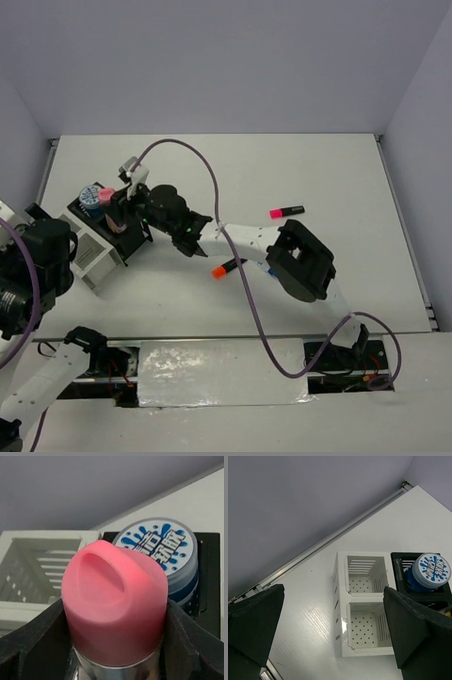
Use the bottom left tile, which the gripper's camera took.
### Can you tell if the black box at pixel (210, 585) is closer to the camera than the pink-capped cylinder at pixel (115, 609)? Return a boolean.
false

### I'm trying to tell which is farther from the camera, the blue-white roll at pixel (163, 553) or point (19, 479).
point (19, 479)

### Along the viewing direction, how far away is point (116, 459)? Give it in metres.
about 0.488 metres

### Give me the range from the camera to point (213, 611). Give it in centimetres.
about 22.4 centimetres

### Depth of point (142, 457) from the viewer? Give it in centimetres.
about 50.7 centimetres

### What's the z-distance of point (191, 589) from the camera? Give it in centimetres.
about 22.9 centimetres

